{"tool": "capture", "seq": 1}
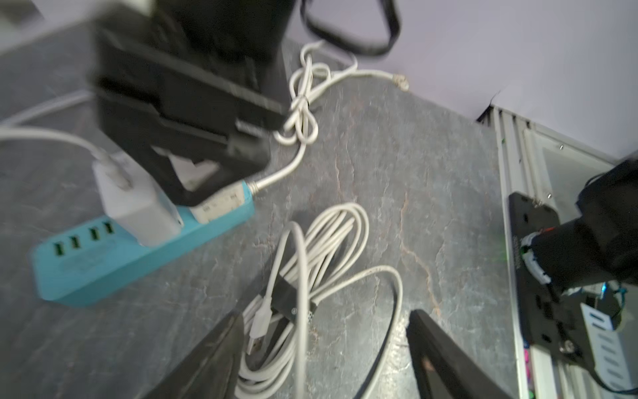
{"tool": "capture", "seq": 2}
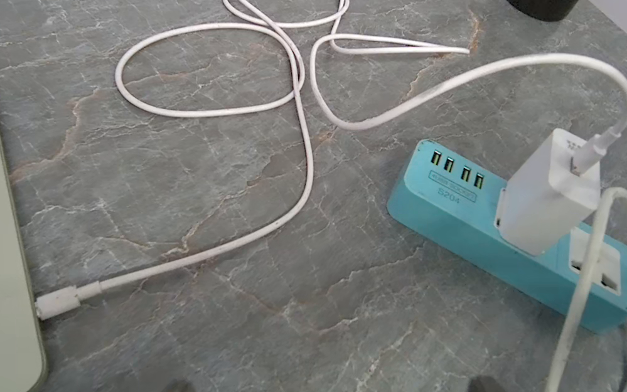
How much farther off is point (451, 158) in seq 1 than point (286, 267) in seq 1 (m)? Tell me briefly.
0.149 meters.
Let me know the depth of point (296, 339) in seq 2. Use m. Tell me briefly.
It's 0.232 meters away.
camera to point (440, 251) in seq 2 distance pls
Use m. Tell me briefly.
About 0.280 meters from the camera.
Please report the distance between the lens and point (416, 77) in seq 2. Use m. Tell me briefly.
Its depth is about 0.372 meters.
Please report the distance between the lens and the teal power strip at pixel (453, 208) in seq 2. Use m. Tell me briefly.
That's 0.261 meters.
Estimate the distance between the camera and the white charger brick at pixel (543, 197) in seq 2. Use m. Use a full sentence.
The white charger brick at pixel (543, 197) in seq 2 sits about 0.232 meters away.
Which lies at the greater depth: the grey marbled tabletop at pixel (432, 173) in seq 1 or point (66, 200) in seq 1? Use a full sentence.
The more distant is the grey marbled tabletop at pixel (432, 173) in seq 1.
